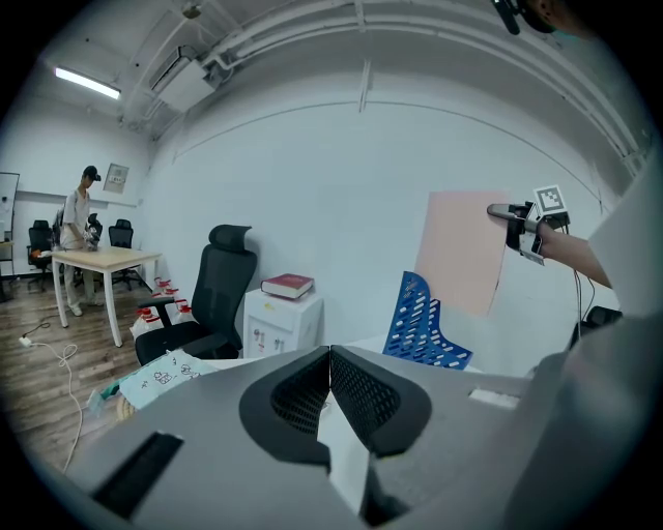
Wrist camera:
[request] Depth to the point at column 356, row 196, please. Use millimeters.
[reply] Approximately 815 millimeters.
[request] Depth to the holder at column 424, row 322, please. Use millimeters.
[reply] Approximately 411 millimeters.
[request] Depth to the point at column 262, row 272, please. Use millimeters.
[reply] Approximately 997 millimeters.
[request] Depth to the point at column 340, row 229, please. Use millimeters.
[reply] Approximately 847 millimeters.
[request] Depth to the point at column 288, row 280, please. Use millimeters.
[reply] Approximately 771 millimeters.
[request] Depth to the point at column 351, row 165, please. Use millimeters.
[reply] Approximately 813 millimeters.
